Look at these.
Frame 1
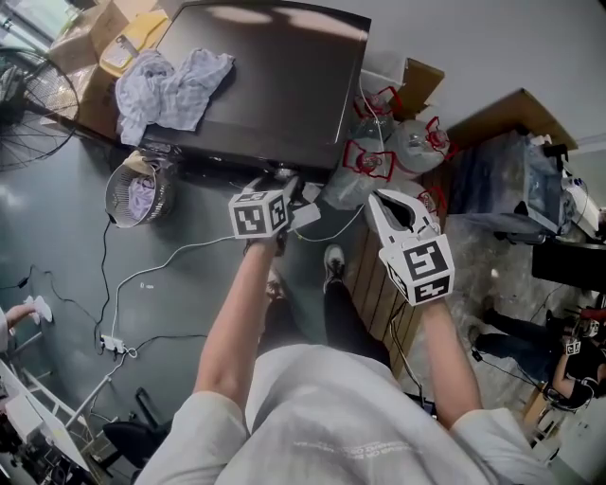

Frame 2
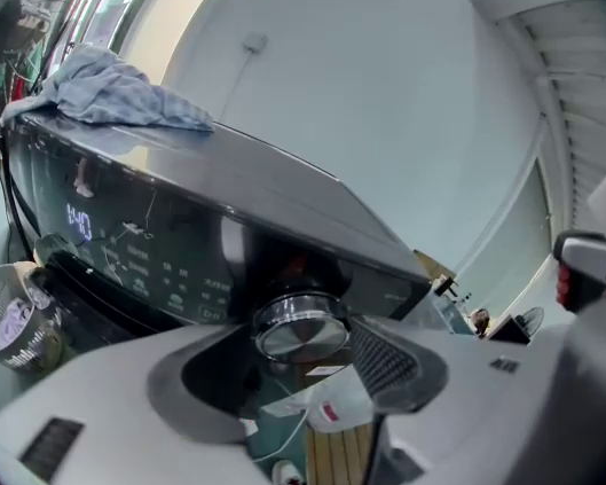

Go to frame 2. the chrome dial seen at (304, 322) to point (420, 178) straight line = 39.8 inches.
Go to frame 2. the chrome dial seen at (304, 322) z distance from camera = 4.1 inches.
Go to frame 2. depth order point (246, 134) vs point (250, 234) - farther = Point (246, 134).
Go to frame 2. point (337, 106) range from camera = 24.7 inches.
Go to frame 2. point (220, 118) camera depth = 25.1 inches.
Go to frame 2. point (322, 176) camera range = 15.7 inches.
